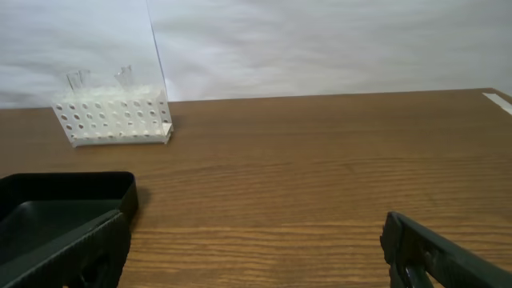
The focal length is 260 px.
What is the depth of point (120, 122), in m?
0.453
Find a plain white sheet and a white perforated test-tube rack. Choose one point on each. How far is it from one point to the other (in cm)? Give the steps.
Plain white sheet: pixel (246, 48), depth ≈ 56.7 cm
White perforated test-tube rack: pixel (110, 115), depth ≈ 44.6 cm
Difference across the image ≈ 27.8 cm
Depth difference = 56.7 − 44.6 = 12.1 cm
Total distance = √(difference across the image² + depth difference²) = √(27.8² + 12.1²) = 30.3 cm
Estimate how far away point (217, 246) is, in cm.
28.7
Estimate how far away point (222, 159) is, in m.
0.423
